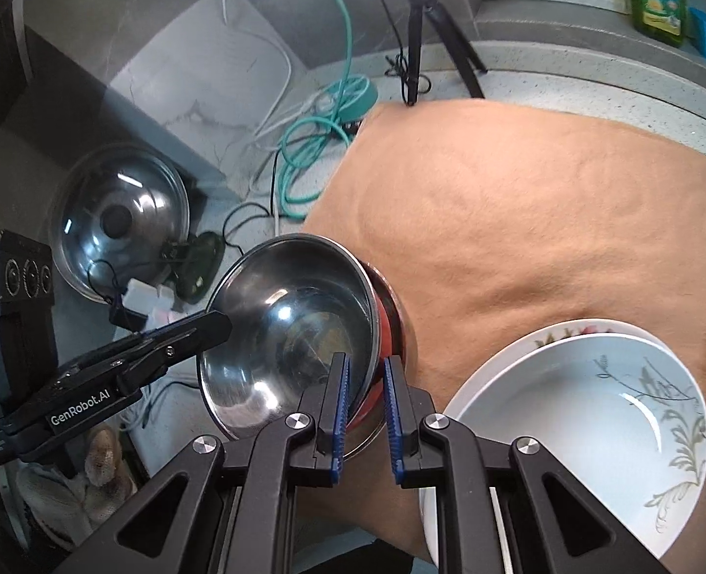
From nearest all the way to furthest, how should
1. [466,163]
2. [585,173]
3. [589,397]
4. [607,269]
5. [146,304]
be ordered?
[589,397] < [607,269] < [585,173] < [466,163] < [146,304]

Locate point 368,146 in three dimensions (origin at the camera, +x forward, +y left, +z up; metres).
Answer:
(0.319, -0.017, 0.161)

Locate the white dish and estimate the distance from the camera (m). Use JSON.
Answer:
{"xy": [579, 416], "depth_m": 0.131}

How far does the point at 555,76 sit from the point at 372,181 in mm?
321

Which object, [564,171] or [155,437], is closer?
[564,171]

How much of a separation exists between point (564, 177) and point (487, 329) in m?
0.152

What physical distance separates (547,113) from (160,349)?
0.377m

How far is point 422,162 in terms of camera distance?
279 millimetres

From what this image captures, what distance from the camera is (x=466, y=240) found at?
228mm

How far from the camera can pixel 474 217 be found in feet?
0.759

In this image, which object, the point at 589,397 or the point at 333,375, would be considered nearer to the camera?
the point at 333,375

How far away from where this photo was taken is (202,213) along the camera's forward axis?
555mm

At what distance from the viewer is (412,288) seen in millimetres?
239

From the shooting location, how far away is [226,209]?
0.505 m

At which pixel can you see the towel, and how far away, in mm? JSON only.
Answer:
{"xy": [530, 206], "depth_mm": 208}

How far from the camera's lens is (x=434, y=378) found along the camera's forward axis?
20.4 centimetres

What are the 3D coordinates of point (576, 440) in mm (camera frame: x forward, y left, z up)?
(130, -138, -96)

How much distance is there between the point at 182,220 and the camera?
51.3cm

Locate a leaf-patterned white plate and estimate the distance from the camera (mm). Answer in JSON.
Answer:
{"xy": [604, 416], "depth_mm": 120}

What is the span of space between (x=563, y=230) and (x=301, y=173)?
364 millimetres
